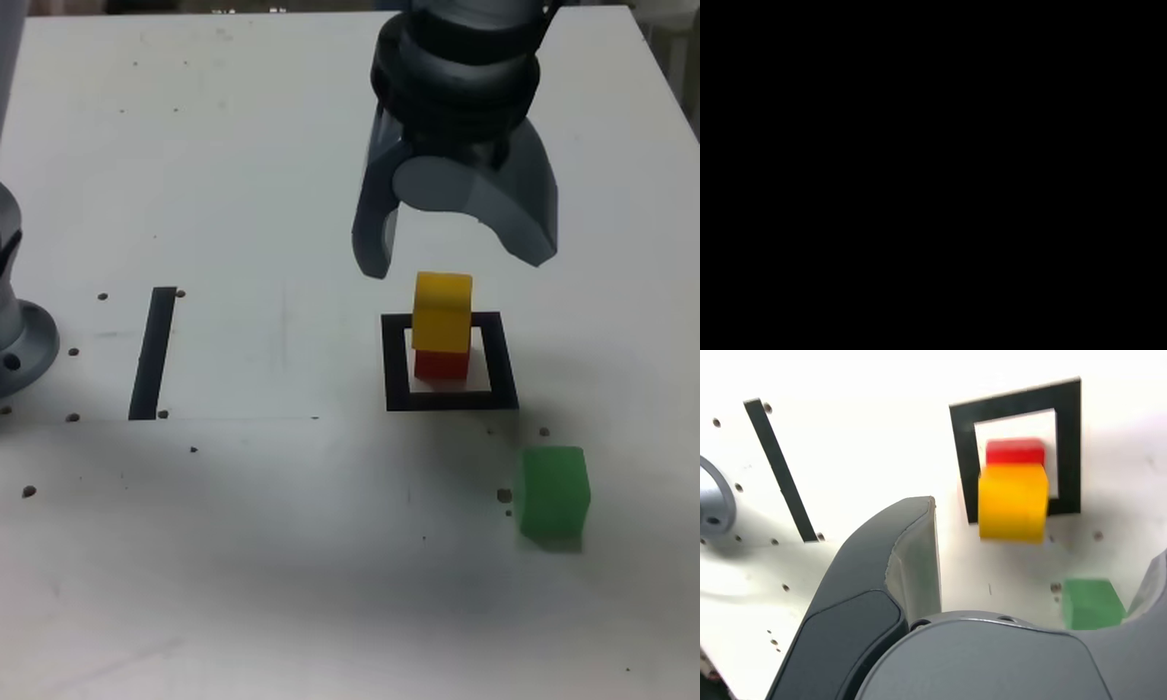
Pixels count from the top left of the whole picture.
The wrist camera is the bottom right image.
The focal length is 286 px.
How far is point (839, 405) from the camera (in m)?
0.247
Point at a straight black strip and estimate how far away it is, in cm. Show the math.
Position in the image: (779, 470)
Edge pixels: (751, 401), (811, 541)
Apparent size = √((811 - 751)² + (541 - 401)²) = 152 px
Actual size ≈ 14.8 cm
Distance = focal length × actual size / apparent size = 286 × 14.8 / 152 = 27.8 cm
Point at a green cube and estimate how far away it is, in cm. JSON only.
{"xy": [1092, 602], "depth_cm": 23.9}
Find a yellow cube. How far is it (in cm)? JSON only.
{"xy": [1013, 502], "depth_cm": 17.1}
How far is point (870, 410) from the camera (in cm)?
24.3
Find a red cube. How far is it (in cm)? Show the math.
Position in the image: (1014, 452)
Edge pixels: (986, 452), (1045, 452)
Apparent size = 1045 - 986 = 59 px
Actual size ≈ 3.9 cm
Distance = focal length × actual size / apparent size = 286 × 3.9 / 59 = 18.9 cm
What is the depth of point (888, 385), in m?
0.232
